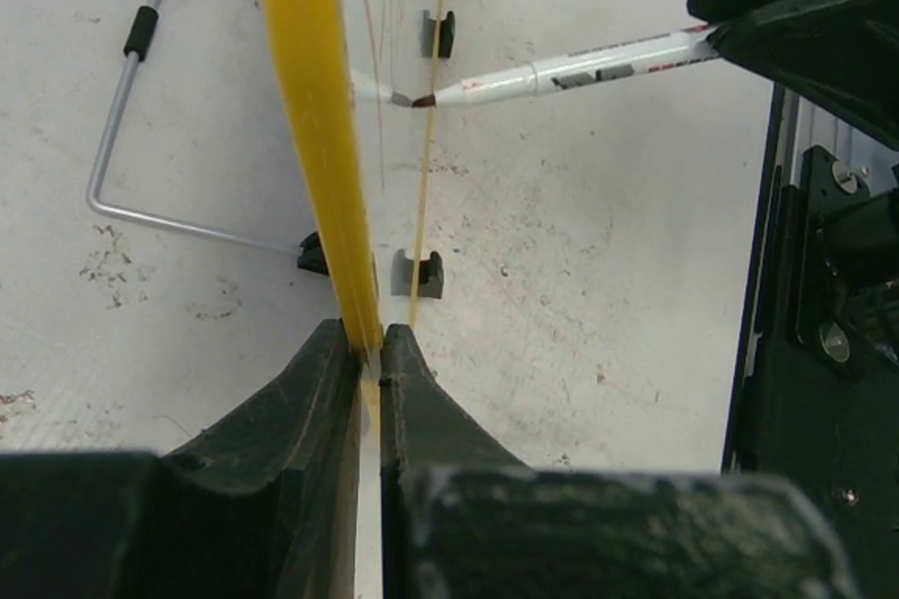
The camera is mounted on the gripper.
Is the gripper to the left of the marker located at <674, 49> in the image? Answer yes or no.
Yes
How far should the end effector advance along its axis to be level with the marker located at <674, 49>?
Looks like 8.6 cm.
